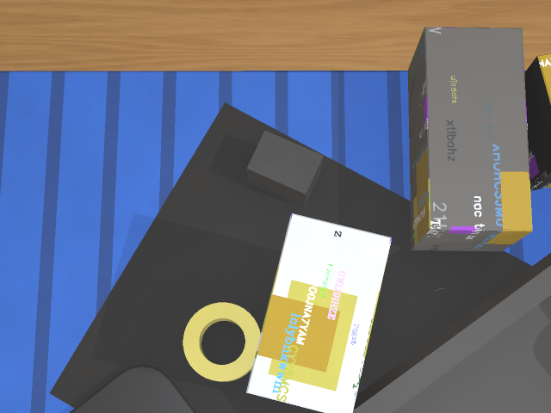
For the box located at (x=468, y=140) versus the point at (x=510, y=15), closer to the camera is the box located at (x=468, y=140).
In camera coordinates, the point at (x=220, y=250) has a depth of 61.8 cm.
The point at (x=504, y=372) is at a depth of 59.4 cm.
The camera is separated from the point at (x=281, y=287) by 45.9 cm.
